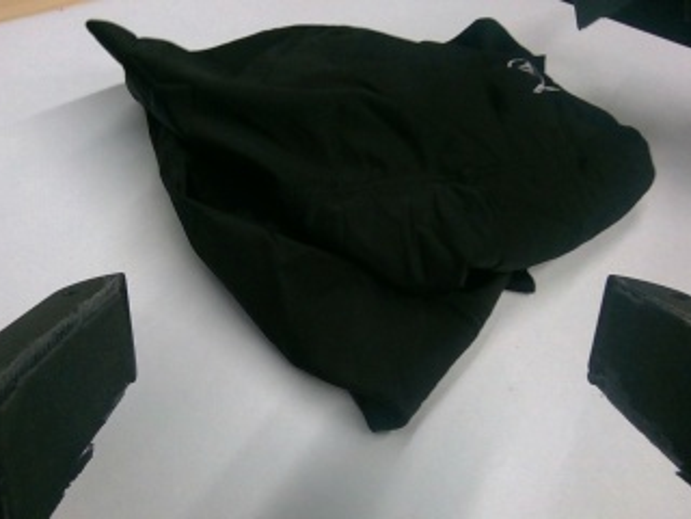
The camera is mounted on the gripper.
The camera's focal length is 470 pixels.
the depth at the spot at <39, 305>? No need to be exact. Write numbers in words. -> seven centimetres
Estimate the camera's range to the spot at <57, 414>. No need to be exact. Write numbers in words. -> six centimetres
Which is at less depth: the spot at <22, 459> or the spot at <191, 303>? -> the spot at <22, 459>
